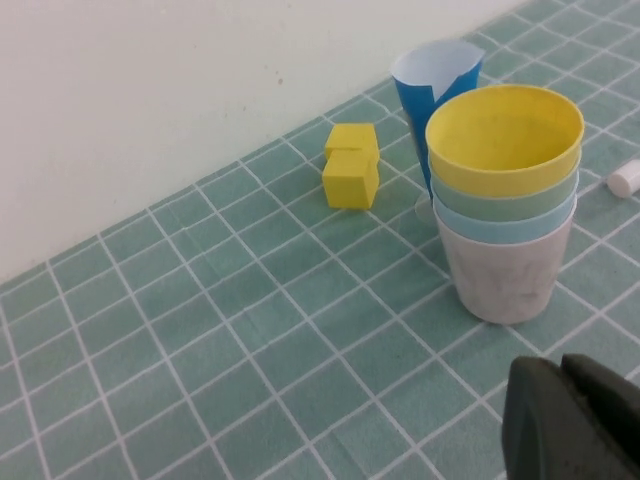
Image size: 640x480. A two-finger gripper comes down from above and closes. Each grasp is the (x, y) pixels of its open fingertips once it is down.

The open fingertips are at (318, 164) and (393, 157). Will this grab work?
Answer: Yes

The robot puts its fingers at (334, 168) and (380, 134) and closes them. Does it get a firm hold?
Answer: No

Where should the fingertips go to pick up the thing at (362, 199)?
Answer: [[318, 178], [391, 172]]

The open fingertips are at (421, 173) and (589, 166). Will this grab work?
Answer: Yes

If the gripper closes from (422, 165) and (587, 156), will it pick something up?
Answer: Yes

